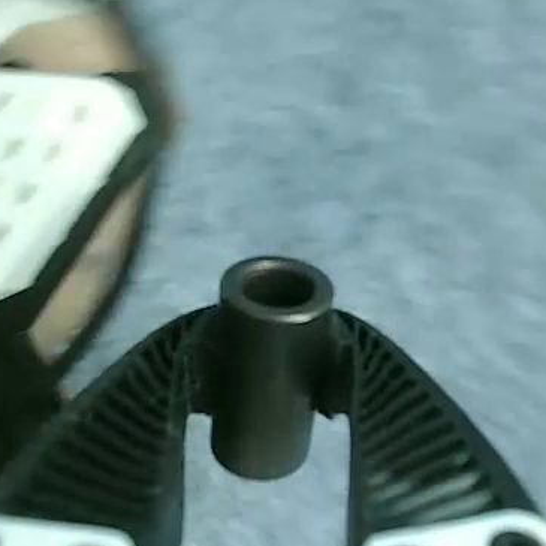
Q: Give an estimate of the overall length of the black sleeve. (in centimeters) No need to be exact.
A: That's around 4 cm.
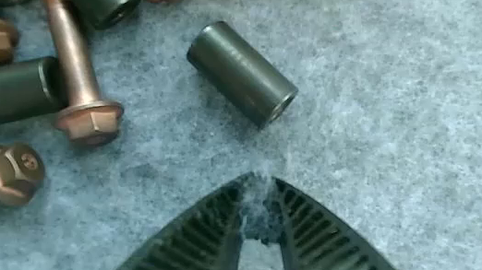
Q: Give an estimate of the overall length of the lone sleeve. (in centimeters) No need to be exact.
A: That's around 4 cm.
